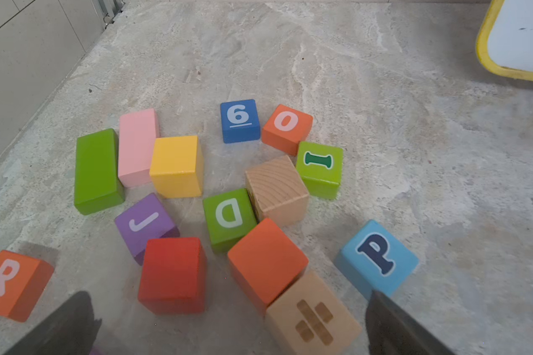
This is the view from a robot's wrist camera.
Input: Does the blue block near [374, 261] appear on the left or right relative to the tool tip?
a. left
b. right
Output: b. right
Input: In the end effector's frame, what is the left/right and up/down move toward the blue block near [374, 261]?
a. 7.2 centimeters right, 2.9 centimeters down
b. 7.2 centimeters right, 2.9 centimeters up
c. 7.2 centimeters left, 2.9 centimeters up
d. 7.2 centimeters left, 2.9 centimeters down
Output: a. 7.2 centimeters right, 2.9 centimeters down
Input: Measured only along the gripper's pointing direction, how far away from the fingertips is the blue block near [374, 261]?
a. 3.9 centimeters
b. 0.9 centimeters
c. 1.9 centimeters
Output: a. 3.9 centimeters
